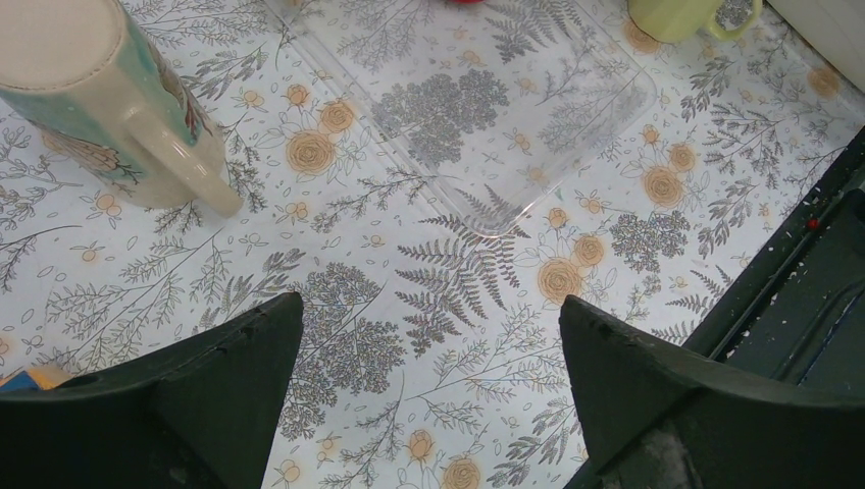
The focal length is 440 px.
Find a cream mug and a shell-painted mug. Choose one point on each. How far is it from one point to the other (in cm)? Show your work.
Cream mug: at (671, 19), depth ≈ 43.7 cm
Shell-painted mug: at (91, 84), depth ≈ 21.6 cm
Gap in the image plane ≈ 43.6 cm
Depth gap = 43.7 - 21.6 = 22.1 cm
Straight-line distance = √(gap in the image plane² + depth gap²) = √(43.6² + 22.1²) = 48.9 cm
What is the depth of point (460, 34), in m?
0.422
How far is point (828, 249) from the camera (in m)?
0.429
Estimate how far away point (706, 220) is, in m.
0.415
